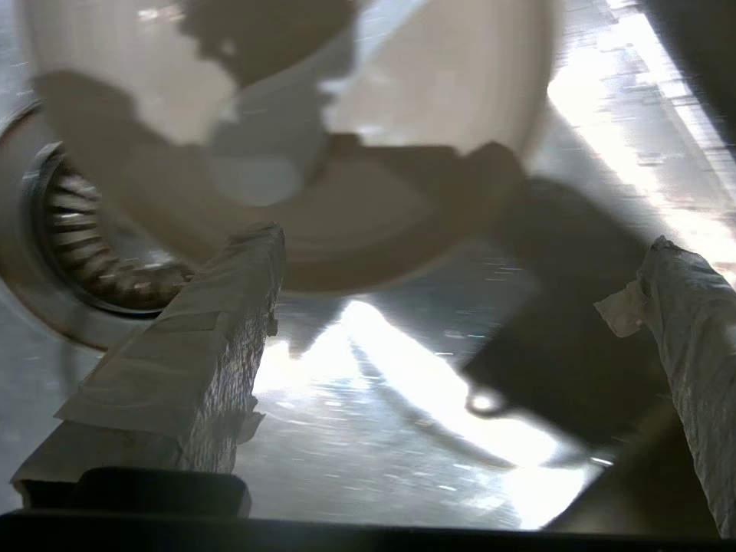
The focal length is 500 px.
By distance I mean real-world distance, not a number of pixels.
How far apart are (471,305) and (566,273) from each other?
0.177ft

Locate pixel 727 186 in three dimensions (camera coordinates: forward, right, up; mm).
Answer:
(246, 193, 48)

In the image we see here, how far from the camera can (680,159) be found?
244 millimetres

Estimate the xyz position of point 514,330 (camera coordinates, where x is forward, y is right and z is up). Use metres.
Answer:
(0.256, 0.078, -0.029)

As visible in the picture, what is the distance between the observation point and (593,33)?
0.763ft

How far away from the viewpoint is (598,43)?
0.767ft

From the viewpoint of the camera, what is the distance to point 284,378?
0.264 metres

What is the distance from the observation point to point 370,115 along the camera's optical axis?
0.231 metres

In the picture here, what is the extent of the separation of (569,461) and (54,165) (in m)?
0.289

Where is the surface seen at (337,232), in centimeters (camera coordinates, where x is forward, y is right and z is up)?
(23.9, -1.4, 2.1)

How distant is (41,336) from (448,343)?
0.625ft

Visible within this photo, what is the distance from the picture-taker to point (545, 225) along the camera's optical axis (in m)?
0.250

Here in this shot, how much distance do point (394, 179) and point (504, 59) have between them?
0.247 feet

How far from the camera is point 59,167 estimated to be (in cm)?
22.3

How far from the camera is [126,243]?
231mm

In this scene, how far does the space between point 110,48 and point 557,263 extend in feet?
0.740

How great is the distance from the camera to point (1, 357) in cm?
23.7

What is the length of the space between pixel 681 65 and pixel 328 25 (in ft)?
0.572
